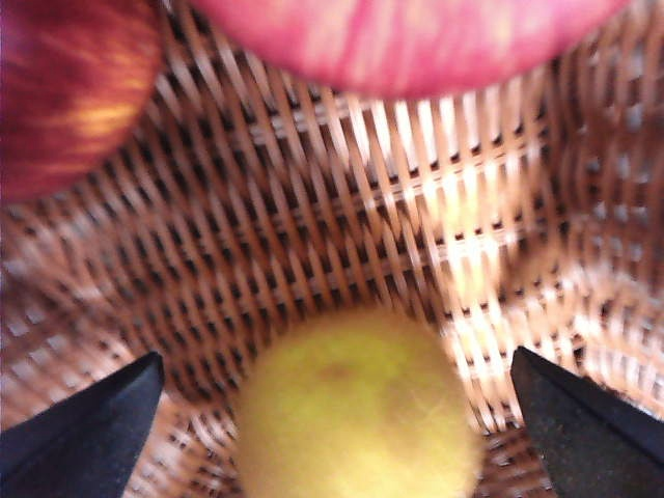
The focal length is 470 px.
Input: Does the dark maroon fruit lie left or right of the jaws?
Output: left
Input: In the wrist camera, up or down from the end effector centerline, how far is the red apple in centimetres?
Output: 7.4 centimetres up
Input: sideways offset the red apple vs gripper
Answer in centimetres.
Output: 0.7 centimetres right
